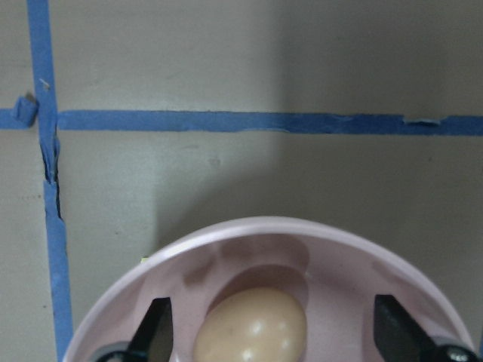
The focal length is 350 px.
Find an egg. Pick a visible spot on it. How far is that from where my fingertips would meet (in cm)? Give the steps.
Where the fingertips would meet: pixel (270, 307), depth ≈ 16.0 cm
Egg: pixel (253, 329), depth ≈ 14.7 cm
Forward = object depth - fingertip depth = 14.7 - 16.0 = -1.3 cm
Right of the fingertips ≈ -0.8 cm
Down from the fingertips ≈ 0.4 cm
Distance = sqrt(forward^2 + right^2 + down^2) = sqrt((-1.3)^2 + (-0.8)^2 + 0.4^2) = 1.6 cm
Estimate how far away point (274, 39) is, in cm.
16.7
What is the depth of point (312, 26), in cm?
16.6
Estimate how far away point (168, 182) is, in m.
0.178
